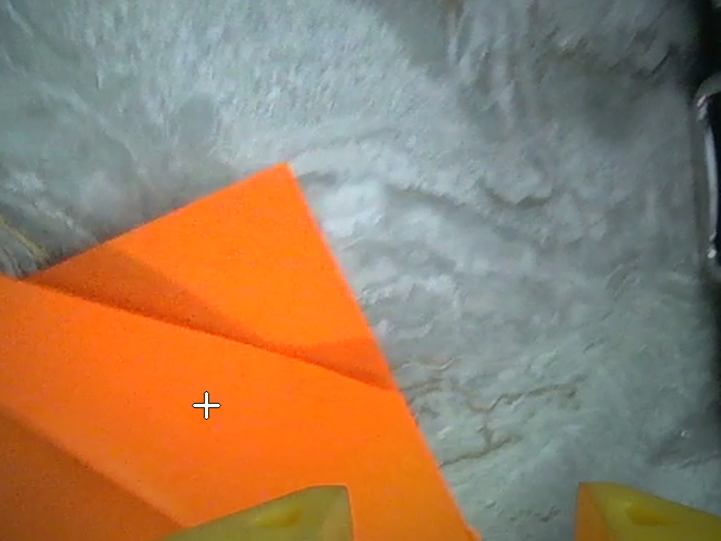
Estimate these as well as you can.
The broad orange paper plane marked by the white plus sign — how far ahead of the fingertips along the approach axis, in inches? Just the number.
2.3
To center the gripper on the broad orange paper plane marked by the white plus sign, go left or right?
left
